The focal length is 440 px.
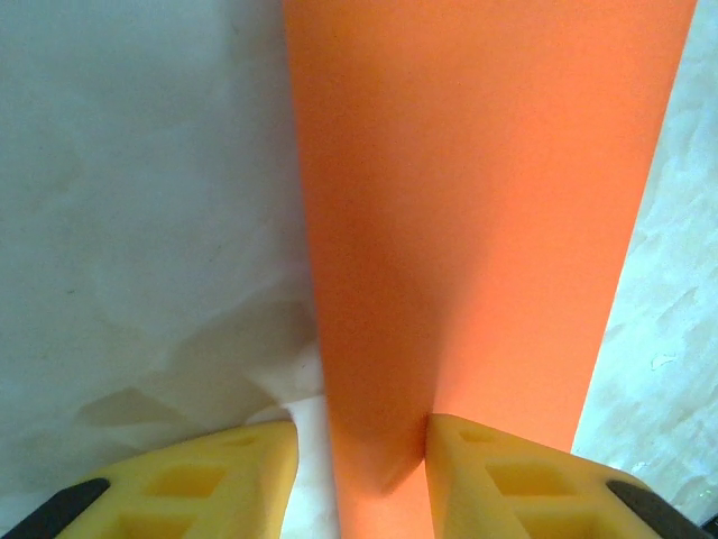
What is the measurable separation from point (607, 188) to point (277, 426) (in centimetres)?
8.9

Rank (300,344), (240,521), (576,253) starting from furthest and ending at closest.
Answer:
(576,253) → (300,344) → (240,521)

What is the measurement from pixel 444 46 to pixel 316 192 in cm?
2.9

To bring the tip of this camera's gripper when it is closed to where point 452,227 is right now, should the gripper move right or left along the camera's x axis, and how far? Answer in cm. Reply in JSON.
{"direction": "right", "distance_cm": 1.8}

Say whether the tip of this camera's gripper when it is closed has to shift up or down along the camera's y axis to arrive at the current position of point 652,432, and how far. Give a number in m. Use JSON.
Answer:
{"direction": "down", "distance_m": 0.036}

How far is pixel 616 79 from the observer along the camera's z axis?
87 mm

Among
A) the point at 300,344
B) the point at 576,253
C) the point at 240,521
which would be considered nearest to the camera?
the point at 240,521

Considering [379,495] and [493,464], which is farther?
[379,495]

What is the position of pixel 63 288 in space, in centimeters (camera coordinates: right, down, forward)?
(-3.9, 0.2, 5.9)

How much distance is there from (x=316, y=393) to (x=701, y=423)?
0.231 metres

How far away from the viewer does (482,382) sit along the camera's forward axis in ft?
0.348

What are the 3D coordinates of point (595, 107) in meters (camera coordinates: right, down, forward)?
(0.049, -0.033, 0.087)

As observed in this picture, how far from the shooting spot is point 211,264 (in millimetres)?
67

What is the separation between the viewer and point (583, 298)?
0.114 m

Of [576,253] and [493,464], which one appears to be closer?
[493,464]

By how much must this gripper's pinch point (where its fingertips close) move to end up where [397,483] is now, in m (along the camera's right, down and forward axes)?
(0.010, 0.017, 0.012)

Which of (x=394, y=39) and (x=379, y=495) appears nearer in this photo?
(x=394, y=39)

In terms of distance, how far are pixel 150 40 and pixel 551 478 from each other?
3.27 inches

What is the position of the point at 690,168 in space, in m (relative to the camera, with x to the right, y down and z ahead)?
(0.091, -0.028, 0.117)

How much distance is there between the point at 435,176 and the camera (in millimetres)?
76

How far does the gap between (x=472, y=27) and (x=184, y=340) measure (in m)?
0.067

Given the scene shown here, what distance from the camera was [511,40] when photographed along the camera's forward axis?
7.1 cm

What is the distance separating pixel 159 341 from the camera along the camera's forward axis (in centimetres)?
6.9

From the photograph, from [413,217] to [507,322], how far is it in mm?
41

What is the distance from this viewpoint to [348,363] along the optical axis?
0.280 ft

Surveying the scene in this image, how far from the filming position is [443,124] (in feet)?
0.236

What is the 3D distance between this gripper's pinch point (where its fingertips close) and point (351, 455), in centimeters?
0.7
